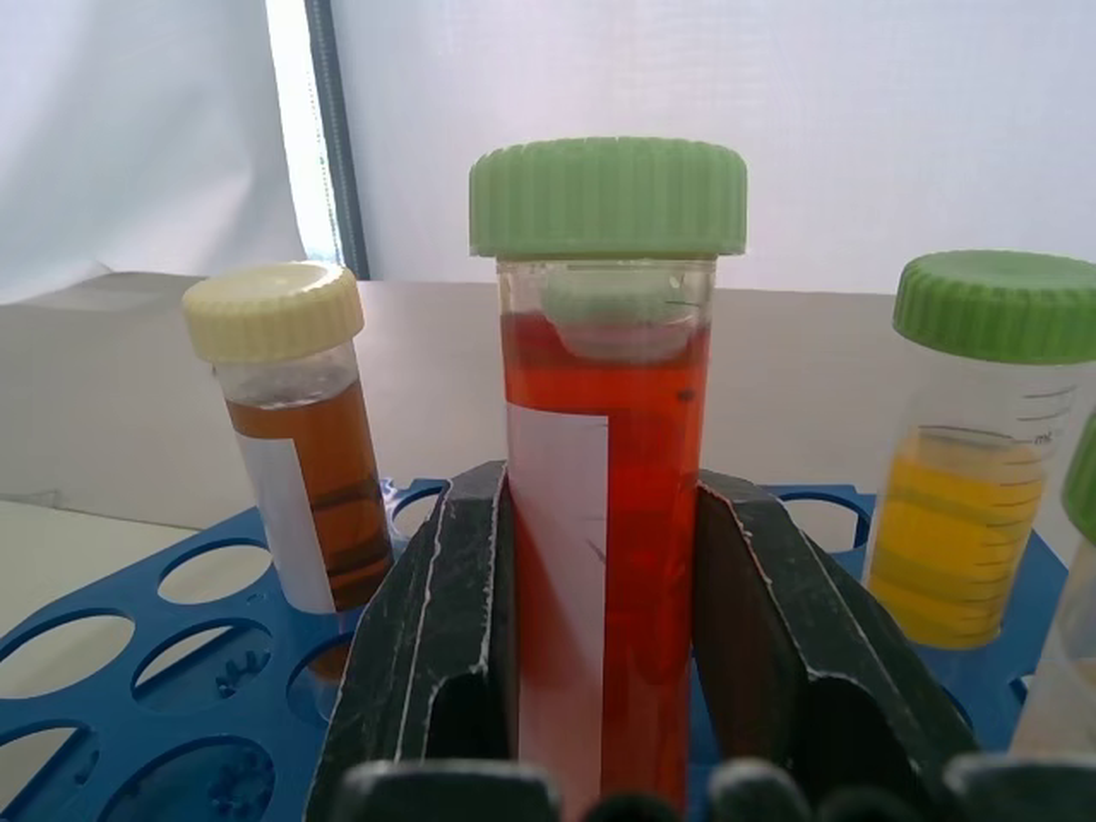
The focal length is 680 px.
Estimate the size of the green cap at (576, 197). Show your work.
True span ≈ 3.0 cm
Edges: (470, 197), (745, 197)
Span in pixels = 745 - 470 = 275 px
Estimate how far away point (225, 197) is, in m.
0.913
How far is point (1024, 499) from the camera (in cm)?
12.3
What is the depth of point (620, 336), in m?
0.071
